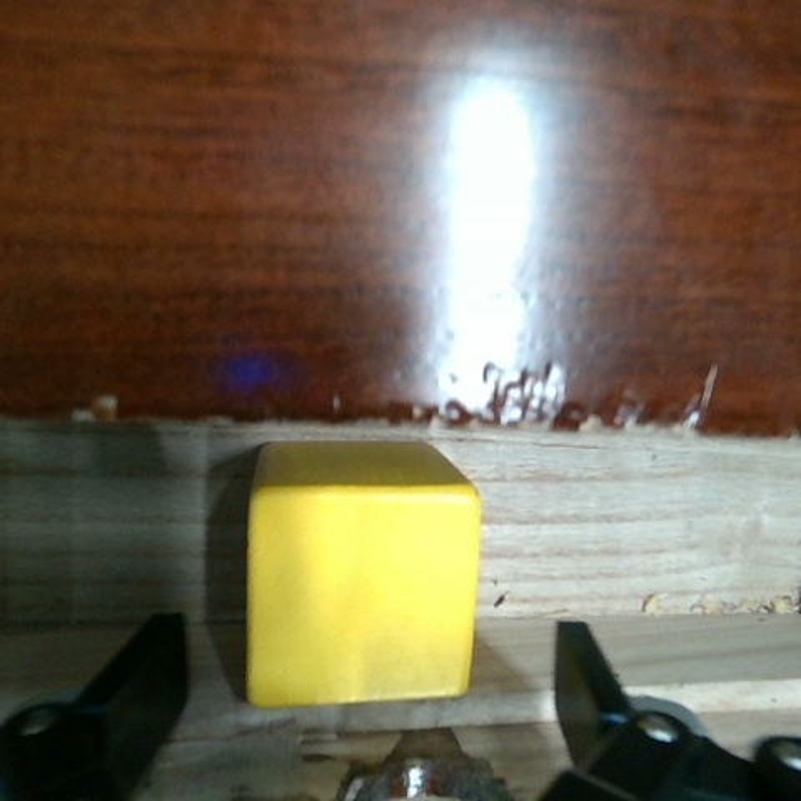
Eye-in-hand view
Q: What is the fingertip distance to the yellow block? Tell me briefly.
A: approx 4.0 centimetres
